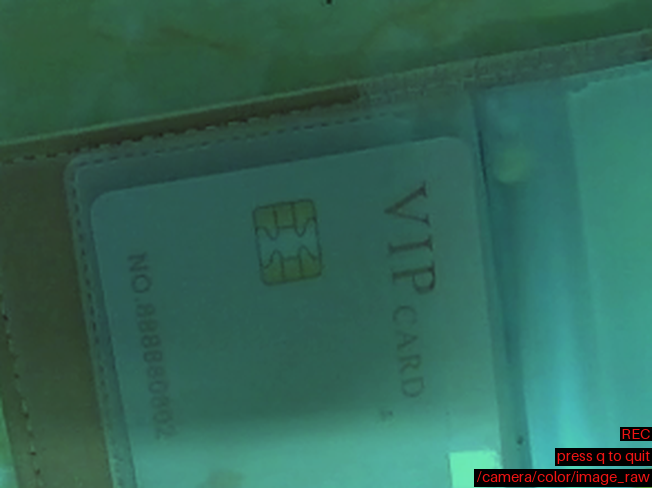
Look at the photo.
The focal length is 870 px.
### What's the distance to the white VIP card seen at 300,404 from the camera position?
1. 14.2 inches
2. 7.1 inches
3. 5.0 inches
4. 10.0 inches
3.

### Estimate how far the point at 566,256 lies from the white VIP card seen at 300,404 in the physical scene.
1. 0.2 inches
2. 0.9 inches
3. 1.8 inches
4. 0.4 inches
3.

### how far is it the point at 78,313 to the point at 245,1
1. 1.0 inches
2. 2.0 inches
2.

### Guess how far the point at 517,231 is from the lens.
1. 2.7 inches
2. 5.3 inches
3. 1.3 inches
2.

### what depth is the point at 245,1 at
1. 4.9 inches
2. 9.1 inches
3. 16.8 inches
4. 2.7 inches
1.

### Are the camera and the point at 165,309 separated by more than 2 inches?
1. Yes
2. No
1.

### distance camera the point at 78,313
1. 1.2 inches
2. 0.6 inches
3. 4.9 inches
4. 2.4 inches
3.

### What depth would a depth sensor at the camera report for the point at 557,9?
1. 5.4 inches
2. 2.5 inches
1.

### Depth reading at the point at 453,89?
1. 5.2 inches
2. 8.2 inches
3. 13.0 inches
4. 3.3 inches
1.

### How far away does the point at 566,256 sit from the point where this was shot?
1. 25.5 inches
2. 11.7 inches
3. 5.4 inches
3.

